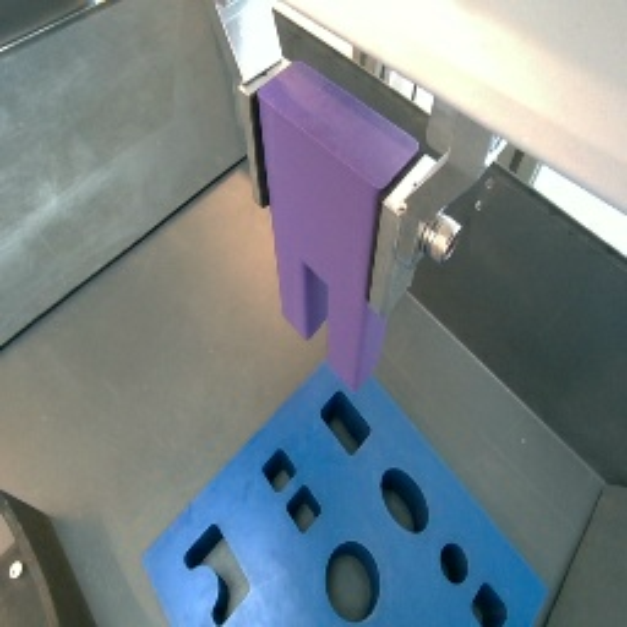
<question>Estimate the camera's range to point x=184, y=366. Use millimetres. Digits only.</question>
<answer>428</answer>
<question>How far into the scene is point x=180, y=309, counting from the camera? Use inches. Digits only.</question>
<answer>18.1</answer>
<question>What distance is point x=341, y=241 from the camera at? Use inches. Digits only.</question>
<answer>5.2</answer>
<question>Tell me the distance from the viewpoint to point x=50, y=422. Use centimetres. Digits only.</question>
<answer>39.9</answer>
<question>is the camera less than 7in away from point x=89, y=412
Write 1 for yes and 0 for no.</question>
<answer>0</answer>
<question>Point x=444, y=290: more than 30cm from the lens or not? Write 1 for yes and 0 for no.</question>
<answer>1</answer>
